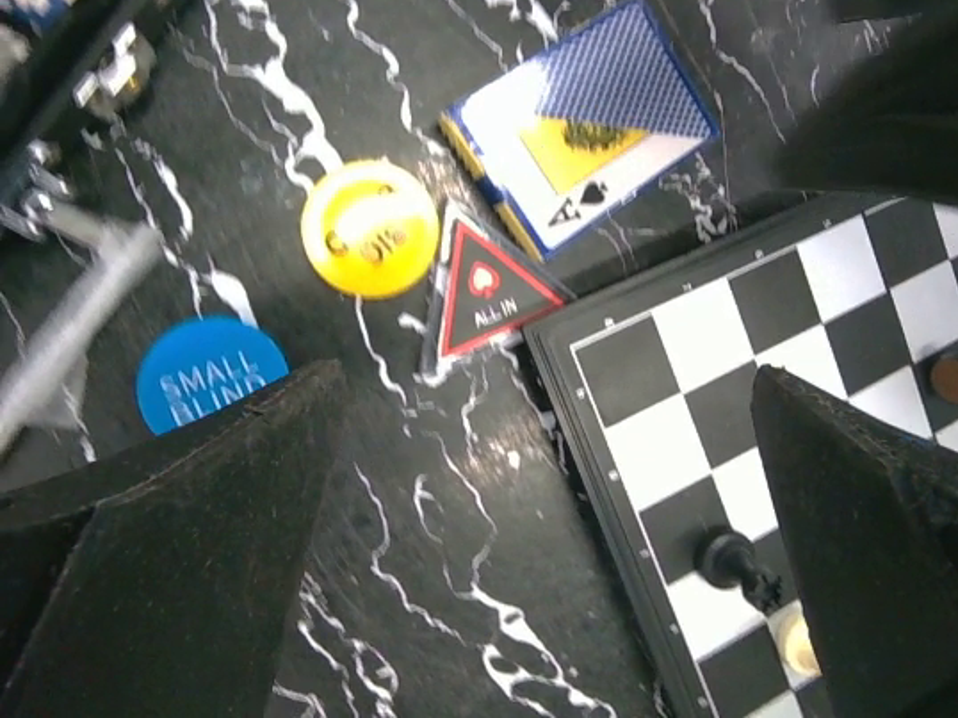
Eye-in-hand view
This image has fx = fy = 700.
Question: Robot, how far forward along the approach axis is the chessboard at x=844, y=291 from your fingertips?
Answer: 4.4 in

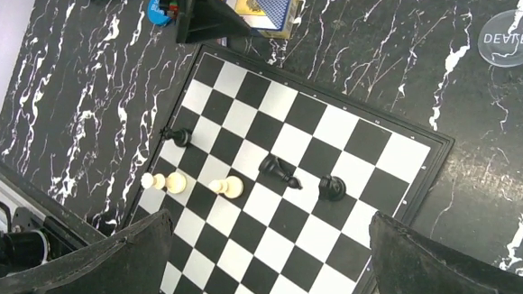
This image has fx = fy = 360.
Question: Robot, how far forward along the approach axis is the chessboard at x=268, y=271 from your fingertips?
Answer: 3.2 in

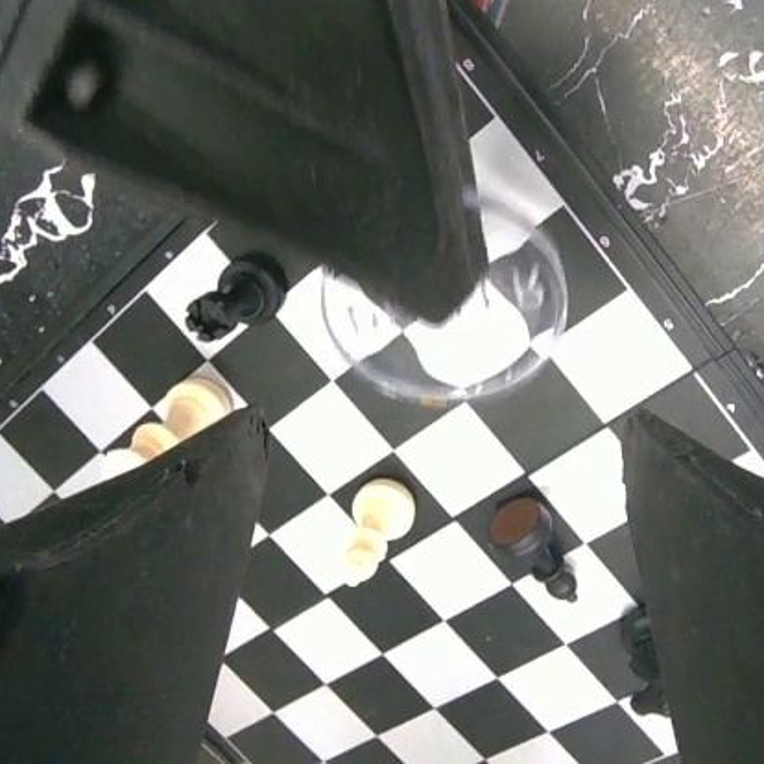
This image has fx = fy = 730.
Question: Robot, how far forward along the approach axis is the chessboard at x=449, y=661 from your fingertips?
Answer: 0.4 in

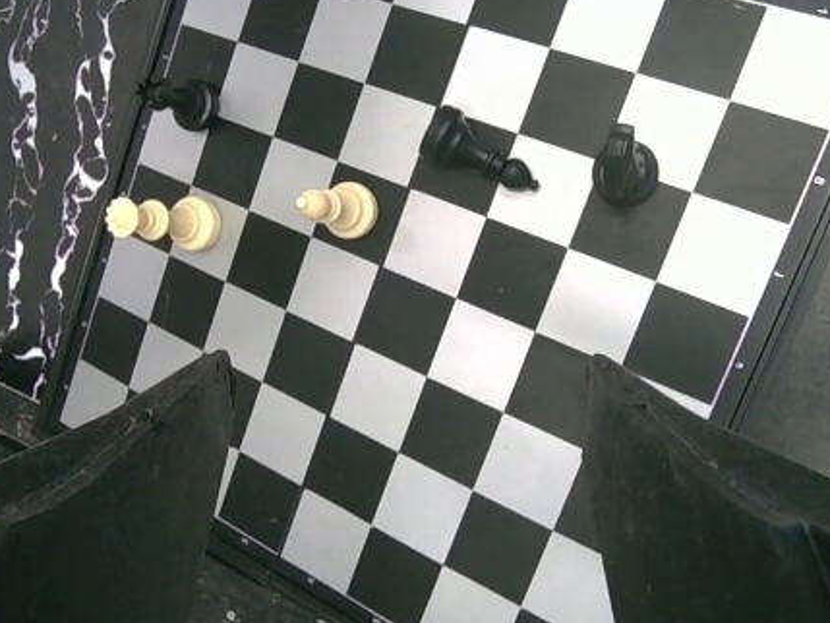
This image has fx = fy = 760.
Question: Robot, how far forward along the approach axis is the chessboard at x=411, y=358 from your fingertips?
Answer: 4.0 in

